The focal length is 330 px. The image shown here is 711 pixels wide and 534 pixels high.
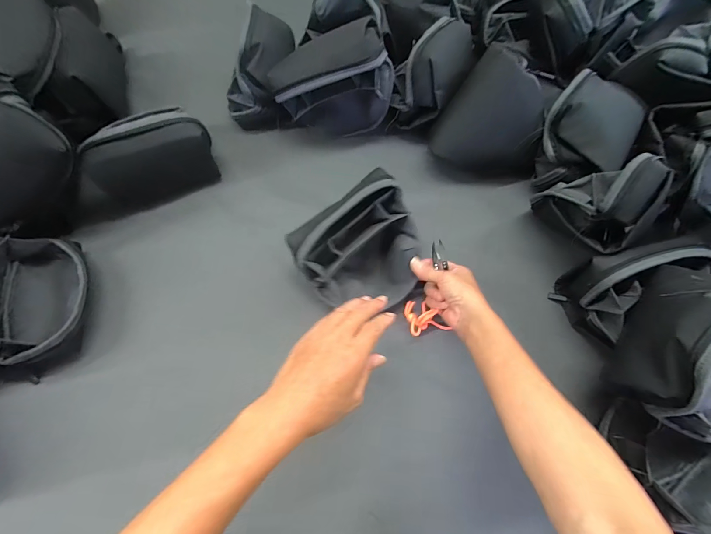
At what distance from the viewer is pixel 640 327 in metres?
0.356

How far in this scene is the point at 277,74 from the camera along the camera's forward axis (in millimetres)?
483

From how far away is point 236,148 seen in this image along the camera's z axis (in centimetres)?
63.5

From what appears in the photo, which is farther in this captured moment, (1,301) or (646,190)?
(1,301)

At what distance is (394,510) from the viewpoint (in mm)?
412

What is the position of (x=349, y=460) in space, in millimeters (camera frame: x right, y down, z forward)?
(-7, 244, 421)

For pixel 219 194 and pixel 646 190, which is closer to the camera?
pixel 646 190

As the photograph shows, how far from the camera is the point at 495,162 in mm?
557

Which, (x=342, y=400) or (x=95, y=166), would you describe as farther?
(x=95, y=166)

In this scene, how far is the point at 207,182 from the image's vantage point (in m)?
0.551

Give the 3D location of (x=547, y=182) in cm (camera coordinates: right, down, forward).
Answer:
(30.6, -13.5, 53.4)

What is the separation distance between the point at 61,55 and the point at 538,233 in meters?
0.745

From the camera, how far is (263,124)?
59.3 cm

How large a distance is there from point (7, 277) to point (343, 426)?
485 mm

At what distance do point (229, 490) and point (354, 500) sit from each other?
0.807ft

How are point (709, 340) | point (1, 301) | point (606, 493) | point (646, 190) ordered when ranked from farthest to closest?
point (1, 301)
point (646, 190)
point (709, 340)
point (606, 493)

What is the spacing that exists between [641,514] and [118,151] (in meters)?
0.642

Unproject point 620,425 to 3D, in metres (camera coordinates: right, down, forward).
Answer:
(0.319, 0.190, 0.401)

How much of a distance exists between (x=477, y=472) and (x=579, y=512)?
18.5 cm

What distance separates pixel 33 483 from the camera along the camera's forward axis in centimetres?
40.9

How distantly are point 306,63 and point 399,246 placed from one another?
28.7cm

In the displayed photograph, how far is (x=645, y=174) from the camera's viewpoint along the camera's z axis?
15.25 inches

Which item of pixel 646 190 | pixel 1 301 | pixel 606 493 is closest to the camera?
pixel 606 493
